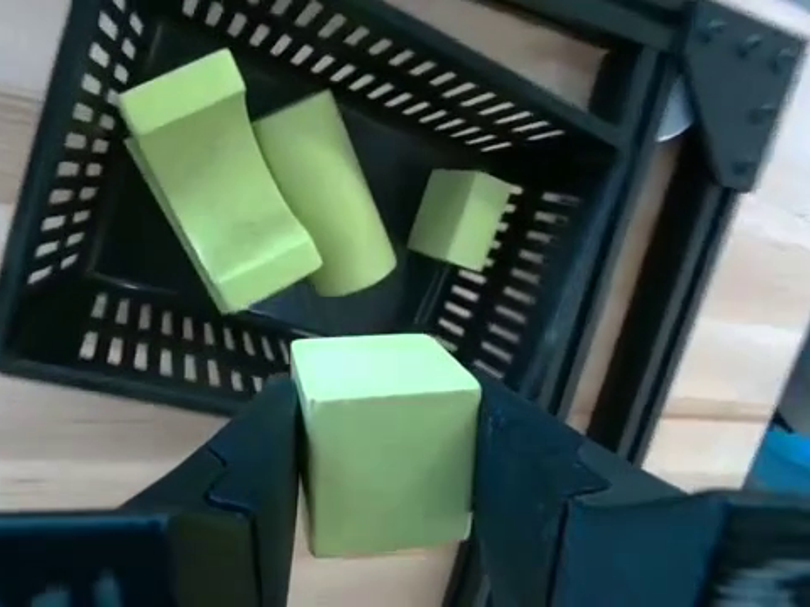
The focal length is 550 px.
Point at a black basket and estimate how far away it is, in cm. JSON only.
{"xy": [107, 322], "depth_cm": 16.0}
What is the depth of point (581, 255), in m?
0.174
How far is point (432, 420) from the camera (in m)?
0.088
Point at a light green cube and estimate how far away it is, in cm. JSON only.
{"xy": [388, 390], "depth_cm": 8.7}
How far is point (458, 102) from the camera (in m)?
0.165
